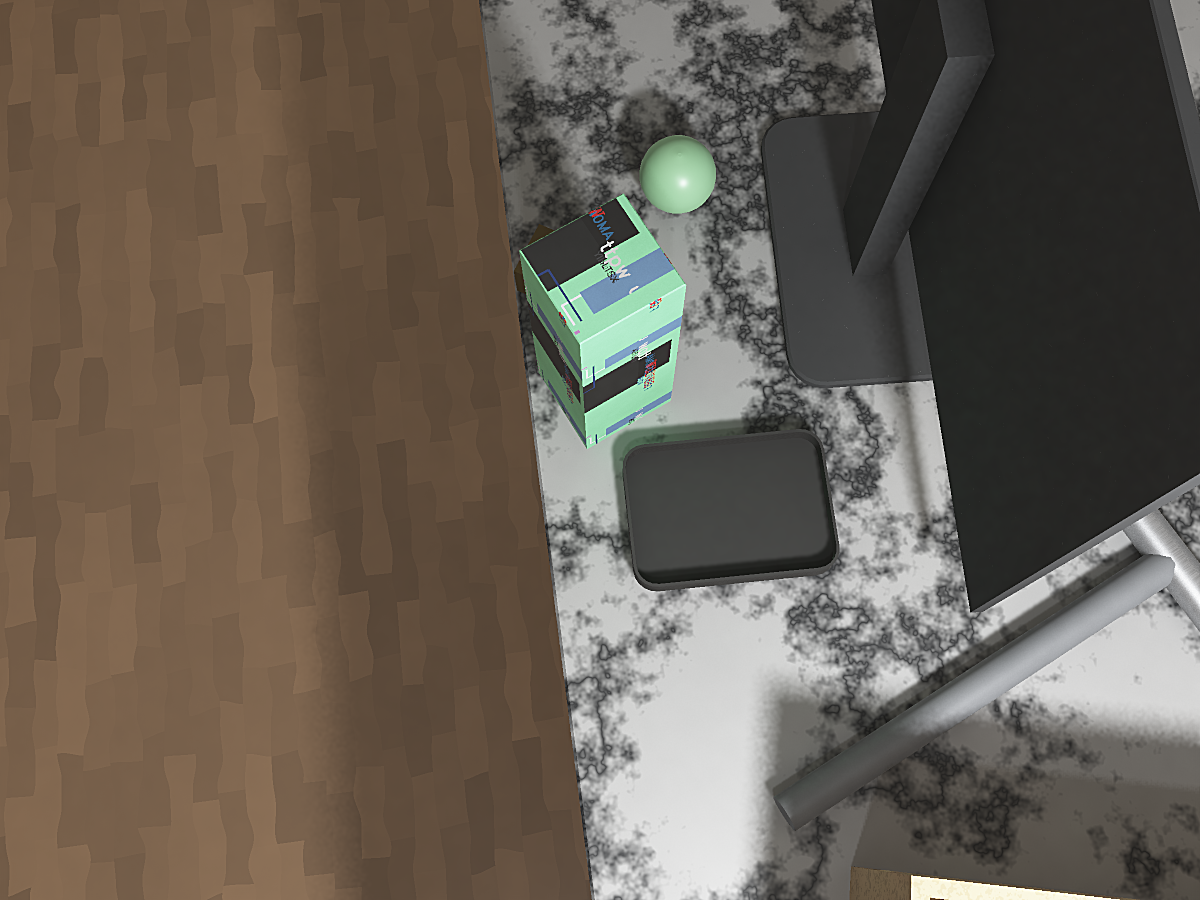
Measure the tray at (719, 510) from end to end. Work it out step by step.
Actual span ≈ 14.3 cm
Edge pixels: (628, 520), (831, 499)
Span in pixels = √((831 - 628)² + (520 - 499)²) = 204 px
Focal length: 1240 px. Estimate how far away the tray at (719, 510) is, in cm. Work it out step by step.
Distance from the camera = focal length · actual span / span in pixels = 1240 · 14.3 / 204 = 86.9 cm
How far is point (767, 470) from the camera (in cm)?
87.5
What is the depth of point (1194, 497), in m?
0.870
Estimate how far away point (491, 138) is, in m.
1.859
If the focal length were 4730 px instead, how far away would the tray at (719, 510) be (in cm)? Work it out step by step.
Distance from the camera = focal length · actual span / span in pixels = 4730 · 14.3 / 204 = 331.6 cm
